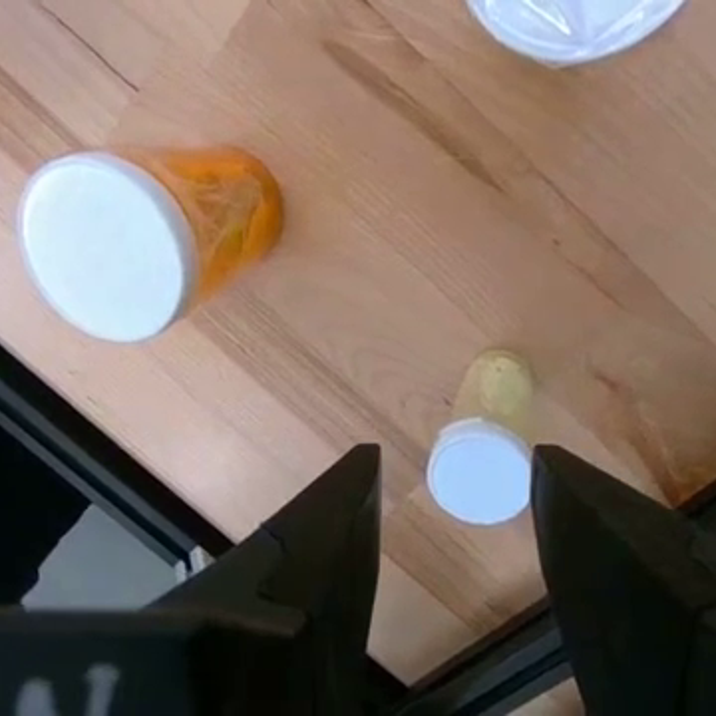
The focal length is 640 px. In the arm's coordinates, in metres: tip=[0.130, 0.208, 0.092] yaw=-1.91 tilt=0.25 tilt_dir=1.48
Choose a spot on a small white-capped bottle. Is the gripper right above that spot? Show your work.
Small white-capped bottle: at (484, 456)
Spot straight below the gripper: (515, 291)
Error right in the picture ≈ 0.000 m
Error up in the picture ≈ -0.020 m
Picture right, in the arm's axes = (cos(yaw), sin(yaw)) = (cos(-1.91), sin(-1.91)) = (-0.333, -0.943)
Picture up, in the arm's axes = (-sin(yaw), cos(yaw)) = (0.943, -0.333)
Move = error right × picture right + error up × picture up = 0.000 × (-0.333, -0.943) + (-0.020) × (0.943, -0.333) = (-0.019, 0.007) m
Goal = tip + move = (0.130, 0.208) + (-0.019, 0.007) = (0.111, 0.215) m
Length of the move = √((-0.019)² + 0.007²) = 0.02025 m
Lined up (within 0.02 m)? 0.02025 ≥ 0.02, so no
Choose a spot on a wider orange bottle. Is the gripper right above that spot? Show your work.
Wider orange bottle: at (142, 231)
Spot straight below the gripper: (515, 291)
Error right in the picture ≈ -0.078 m
Error up in the picture ≈ 0.030 m
Picture right, in the arm's axes = (cos(yaw), sin(yaw)) = (cos(-1.91), sin(-1.91)) = (-0.333, -0.943)
Picture up, in the arm's axes = (-sin(yaw), cos(yaw)) = (0.943, -0.333)
Move = error right × picture right + error up × picture up = -0.078 × (-0.333, -0.943) + 0.030 × (0.943, -0.333) = (0.054, 0.064) m
Goal = tip + move = (0.130, 0.208) + (0.054, 0.064) = (0.184, 0.272) m
Length of the move = √(0.054² + 0.064²) = 0.084 m
Lined up (within 0.02 m)? 0.084 ≥ 0.02, so no
